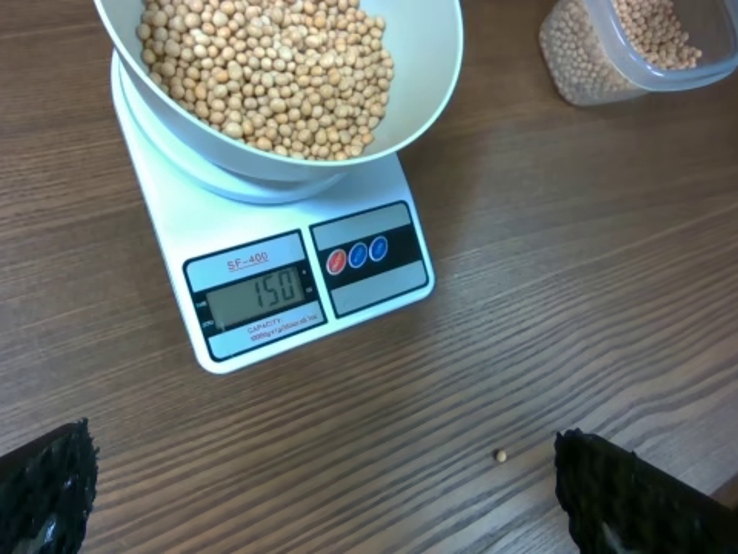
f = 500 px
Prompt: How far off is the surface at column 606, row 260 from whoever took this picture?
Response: 15.8 inches

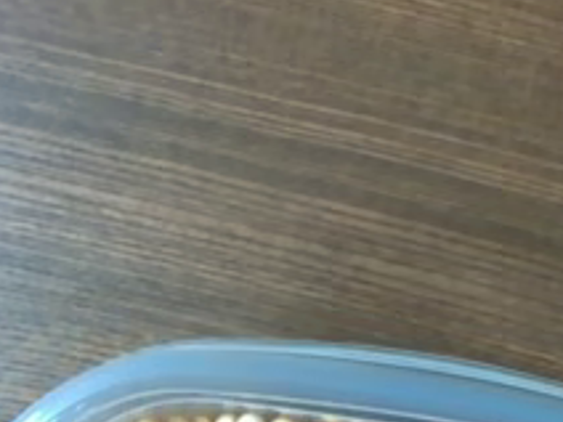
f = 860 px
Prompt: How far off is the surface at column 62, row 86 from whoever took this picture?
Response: 10.2 inches

